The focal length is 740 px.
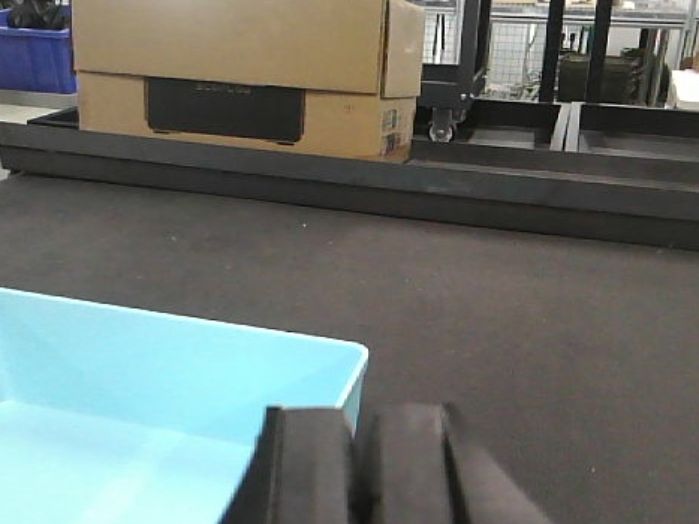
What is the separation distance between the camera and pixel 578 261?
2.962 feet

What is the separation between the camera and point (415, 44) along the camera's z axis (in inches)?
44.69

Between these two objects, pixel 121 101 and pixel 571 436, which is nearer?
pixel 571 436

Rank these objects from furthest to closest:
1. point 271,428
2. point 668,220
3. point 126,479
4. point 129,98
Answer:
point 129,98, point 668,220, point 126,479, point 271,428

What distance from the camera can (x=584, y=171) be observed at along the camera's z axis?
117.6 centimetres

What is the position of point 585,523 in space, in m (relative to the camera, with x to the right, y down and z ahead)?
(0.161, 0.178, 0.506)

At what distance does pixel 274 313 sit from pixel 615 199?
462 mm

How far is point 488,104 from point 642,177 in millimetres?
729

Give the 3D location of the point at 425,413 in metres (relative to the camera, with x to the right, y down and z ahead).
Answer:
(0.011, 0.023, 0.110)

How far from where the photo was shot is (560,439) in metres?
0.589

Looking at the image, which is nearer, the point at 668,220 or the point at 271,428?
the point at 271,428

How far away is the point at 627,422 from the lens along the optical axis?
23.97 inches

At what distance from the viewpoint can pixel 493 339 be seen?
2.400ft

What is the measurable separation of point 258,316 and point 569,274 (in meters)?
0.369

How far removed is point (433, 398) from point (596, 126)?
1.347m

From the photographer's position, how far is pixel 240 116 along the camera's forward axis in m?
1.068

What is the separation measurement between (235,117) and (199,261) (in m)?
0.274

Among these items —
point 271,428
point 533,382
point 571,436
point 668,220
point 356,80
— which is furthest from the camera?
point 356,80

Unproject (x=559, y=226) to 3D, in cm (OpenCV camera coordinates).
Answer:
(27.6, -4.6, 97.2)

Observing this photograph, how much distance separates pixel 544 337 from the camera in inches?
28.94

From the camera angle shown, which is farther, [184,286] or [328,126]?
[328,126]

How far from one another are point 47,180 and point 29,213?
14.6 centimetres

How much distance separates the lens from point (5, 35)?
1799 mm
